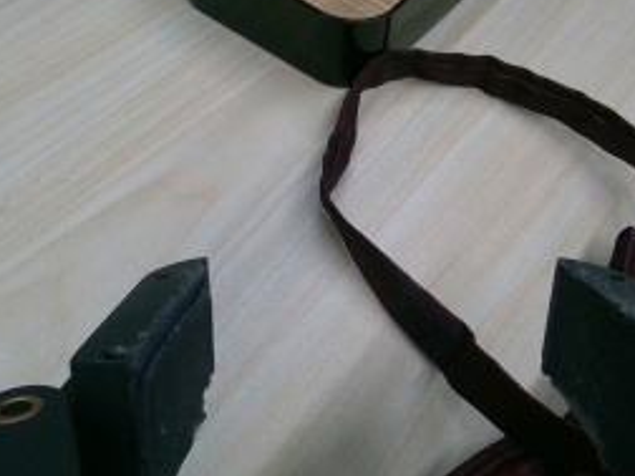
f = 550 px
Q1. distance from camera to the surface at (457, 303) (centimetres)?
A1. 16.6 cm

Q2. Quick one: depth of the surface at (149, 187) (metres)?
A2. 0.183 m

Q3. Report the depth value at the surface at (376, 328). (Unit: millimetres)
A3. 160 mm

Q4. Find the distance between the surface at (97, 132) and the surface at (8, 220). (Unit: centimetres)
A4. 4.2 cm

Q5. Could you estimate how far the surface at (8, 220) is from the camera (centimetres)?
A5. 17.4 cm

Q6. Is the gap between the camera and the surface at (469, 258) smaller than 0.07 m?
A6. no

